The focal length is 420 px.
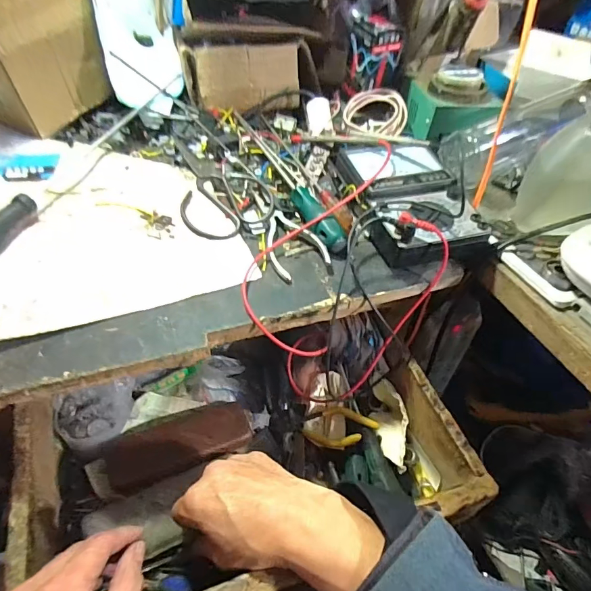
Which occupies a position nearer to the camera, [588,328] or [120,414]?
[588,328]

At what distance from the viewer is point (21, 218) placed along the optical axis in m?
0.428

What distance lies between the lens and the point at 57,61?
20.47 inches

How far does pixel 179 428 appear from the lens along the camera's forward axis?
47.0cm

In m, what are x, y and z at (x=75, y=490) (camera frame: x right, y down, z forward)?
(-0.238, 0.211, 0.455)

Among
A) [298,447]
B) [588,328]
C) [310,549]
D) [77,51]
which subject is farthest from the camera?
[77,51]

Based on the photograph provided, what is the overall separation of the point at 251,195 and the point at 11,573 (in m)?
0.410

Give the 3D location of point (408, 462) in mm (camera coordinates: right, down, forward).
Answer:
(121, 179, 451)

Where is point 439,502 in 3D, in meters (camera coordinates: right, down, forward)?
(0.124, 0.178, 0.360)

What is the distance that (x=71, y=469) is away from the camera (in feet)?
1.508

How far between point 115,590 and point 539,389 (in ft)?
2.108

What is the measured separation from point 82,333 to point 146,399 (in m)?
0.143

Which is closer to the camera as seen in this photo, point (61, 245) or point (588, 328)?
point (588, 328)

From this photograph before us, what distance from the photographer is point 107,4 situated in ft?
2.268

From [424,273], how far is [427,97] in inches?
10.60

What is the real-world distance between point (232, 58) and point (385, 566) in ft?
1.912

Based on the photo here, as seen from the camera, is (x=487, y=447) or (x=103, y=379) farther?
(x=487, y=447)

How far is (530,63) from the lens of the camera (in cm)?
56.6

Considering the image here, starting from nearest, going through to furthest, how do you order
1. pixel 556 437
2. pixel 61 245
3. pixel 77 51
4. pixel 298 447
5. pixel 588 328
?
pixel 588 328, pixel 61 245, pixel 298 447, pixel 77 51, pixel 556 437

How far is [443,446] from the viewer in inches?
16.71

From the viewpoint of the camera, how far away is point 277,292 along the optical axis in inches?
16.06

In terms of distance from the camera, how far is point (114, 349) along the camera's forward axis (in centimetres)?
34.4

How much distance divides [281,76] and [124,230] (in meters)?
0.317
